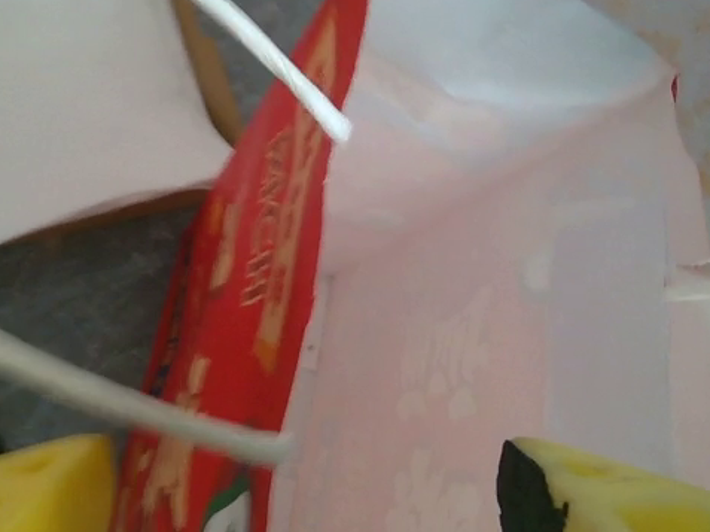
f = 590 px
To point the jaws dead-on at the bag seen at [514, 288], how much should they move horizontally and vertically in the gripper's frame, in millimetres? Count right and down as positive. (84, 41)
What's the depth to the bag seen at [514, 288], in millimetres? 232
